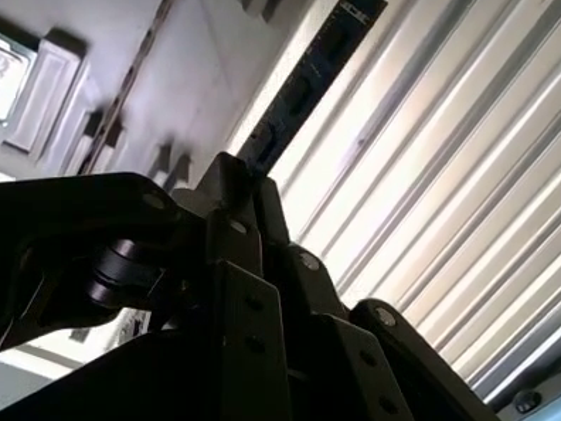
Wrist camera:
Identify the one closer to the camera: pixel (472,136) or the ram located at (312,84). the ram located at (312,84)
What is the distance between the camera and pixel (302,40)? approximately 25 centimeters
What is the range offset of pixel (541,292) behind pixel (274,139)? approximately 19 centimeters
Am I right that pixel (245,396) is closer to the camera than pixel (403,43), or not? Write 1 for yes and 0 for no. 1
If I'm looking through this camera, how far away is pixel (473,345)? approximately 36 centimeters
